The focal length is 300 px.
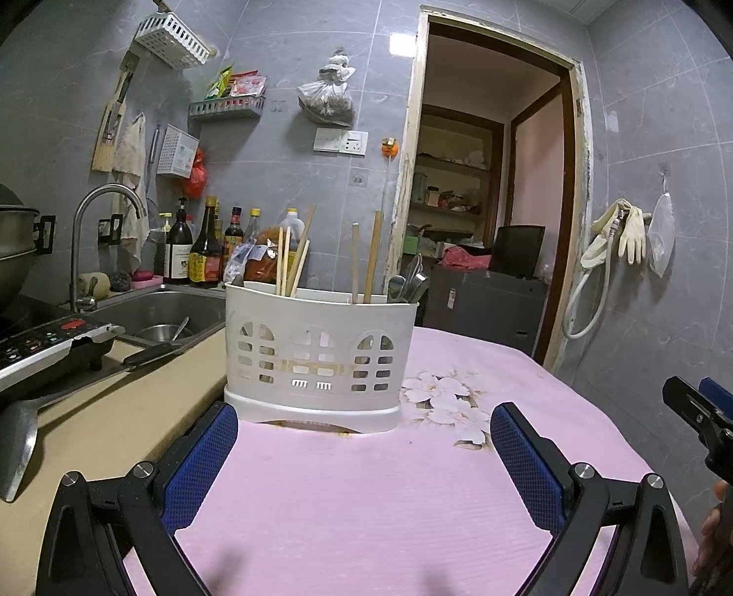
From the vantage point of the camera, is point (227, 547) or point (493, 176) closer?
point (227, 547)

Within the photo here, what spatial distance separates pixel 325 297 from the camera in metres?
0.326

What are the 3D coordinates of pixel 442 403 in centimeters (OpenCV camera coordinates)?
(9.5, 12.9, 35.0)

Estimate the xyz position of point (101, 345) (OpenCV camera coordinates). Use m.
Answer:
(-0.308, 0.049, 0.248)

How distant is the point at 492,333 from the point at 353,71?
4.251ft

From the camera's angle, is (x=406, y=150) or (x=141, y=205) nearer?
(x=141, y=205)

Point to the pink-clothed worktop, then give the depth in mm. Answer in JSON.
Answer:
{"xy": [384, 504], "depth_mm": 184}

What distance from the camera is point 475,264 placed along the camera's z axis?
190.7cm

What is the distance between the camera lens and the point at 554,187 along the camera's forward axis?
4.410 feet

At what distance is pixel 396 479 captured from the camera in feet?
0.698

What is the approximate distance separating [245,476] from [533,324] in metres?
1.551

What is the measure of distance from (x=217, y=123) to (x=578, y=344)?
1632mm

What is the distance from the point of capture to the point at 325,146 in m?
0.909

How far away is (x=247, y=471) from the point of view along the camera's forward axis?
0.194 metres

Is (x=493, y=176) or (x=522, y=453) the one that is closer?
(x=522, y=453)

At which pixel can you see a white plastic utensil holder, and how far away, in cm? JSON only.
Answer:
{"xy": [320, 356], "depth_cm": 26.0}

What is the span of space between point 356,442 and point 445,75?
2.515 metres

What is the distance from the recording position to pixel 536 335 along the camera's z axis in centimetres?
141.1

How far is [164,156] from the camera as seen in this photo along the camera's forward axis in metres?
0.707
